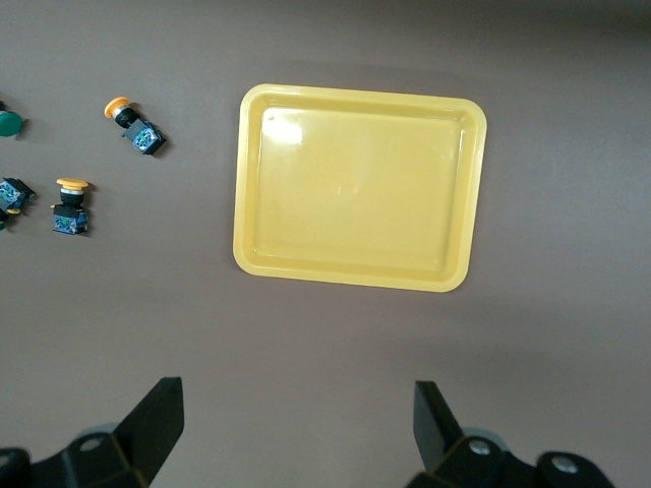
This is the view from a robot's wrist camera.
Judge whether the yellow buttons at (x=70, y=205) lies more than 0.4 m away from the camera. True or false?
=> true
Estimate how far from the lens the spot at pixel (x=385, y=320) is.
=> Its depth is about 0.595 m.
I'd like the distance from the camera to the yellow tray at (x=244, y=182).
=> Approximately 0.554 m.
